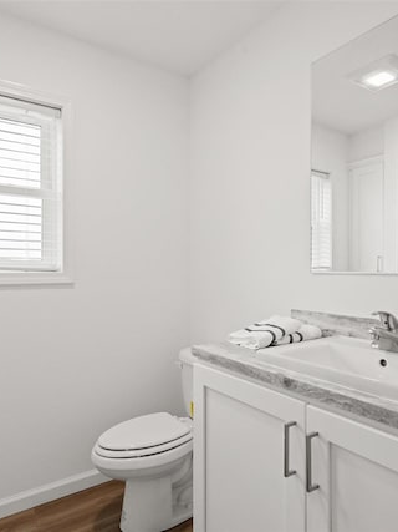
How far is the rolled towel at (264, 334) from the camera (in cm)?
144.5
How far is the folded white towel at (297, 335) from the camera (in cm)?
152.4
